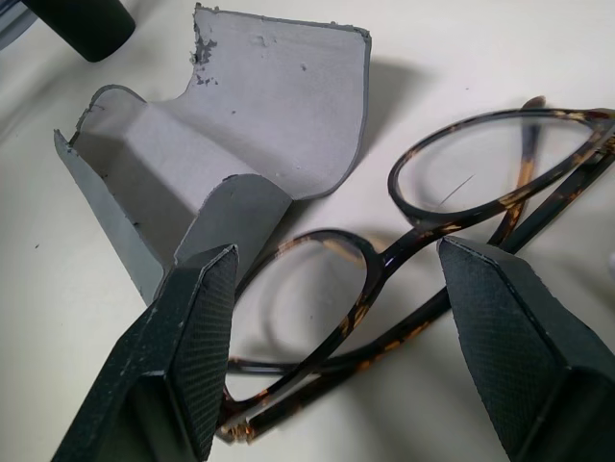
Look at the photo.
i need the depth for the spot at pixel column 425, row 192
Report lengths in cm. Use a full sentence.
From the lens, the spot at pixel column 425, row 192 is about 13.0 cm away.

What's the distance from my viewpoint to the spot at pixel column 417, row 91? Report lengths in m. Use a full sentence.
The camera is separated from the spot at pixel column 417, row 91 by 0.155 m.

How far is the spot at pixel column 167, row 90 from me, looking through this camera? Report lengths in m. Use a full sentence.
The z-distance from the camera to the spot at pixel column 167, row 90 is 0.266 m.

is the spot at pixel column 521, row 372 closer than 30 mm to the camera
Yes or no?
No

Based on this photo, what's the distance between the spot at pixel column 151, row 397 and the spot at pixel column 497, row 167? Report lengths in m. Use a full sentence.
The vector from the spot at pixel column 151, row 397 to the spot at pixel column 497, row 167 has a length of 0.117 m.

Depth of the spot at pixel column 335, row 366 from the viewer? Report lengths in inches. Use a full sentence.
In this image, the depth of the spot at pixel column 335, row 366 is roughly 4.3 in.

